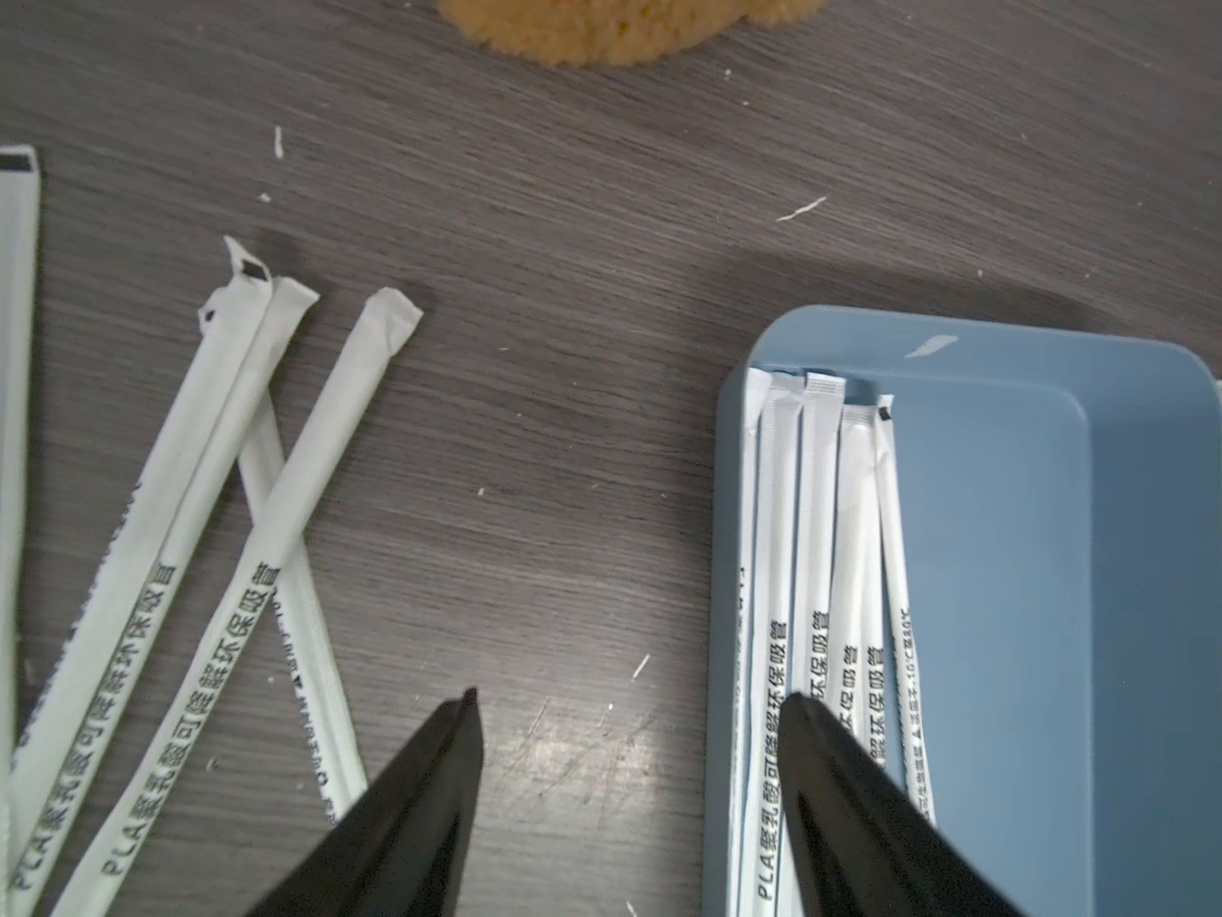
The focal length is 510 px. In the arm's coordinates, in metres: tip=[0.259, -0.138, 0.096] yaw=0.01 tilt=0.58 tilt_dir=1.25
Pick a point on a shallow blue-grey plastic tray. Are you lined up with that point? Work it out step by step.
Shallow blue-grey plastic tray: at (1057, 431)
Going straight down, the gripper lands at: (564, 620)
Offset right in the image ≈ 0.206 m
Offset up in the image ≈ 0.064 m
Image right, in the arm's axes = (cos(yaw), sin(yaw)) = (cos(0.01), sin(0.01)) = (1.000, 0.010)
Image up, in the arm's axes = (-sin(yaw), cos(yaw)) = (-0.010, 1.000)
Move = offset right × image right + offset up × image up = 0.206 × (1.000, 0.010) + 0.064 × (-0.010, 1.000) = (0.205, 0.066) m
Goal = tip + move = (0.259, -0.138) + (0.205, 0.066) = (0.464, -0.072) m
Length of the move = √(0.205² + 0.066²) = 0.215 m
Lined up (within 0.02 m)? 0.215 ≥ 0.02, so no
